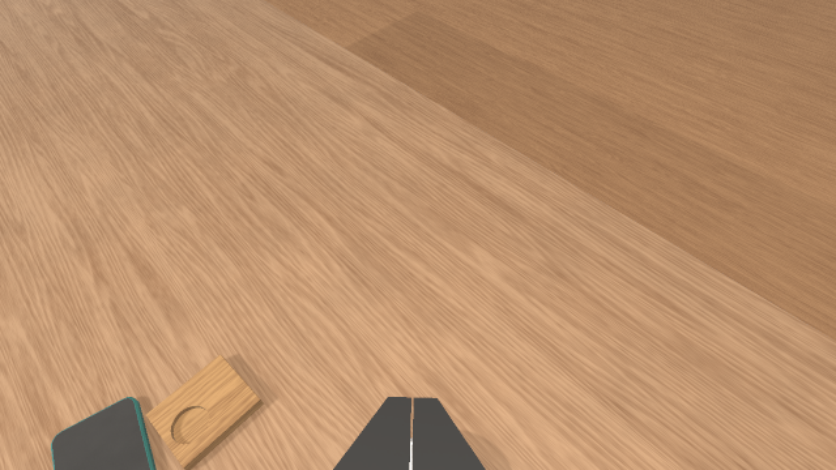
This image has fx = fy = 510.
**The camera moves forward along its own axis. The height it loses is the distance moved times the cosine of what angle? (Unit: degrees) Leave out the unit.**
40

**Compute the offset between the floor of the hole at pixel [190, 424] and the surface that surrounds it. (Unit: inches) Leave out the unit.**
0.2

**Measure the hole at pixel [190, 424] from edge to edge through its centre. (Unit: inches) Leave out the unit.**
1.2

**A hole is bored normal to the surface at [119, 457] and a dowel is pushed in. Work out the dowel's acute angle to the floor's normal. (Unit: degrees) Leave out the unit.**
0

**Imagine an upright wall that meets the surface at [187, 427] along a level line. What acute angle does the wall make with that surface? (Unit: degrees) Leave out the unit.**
90

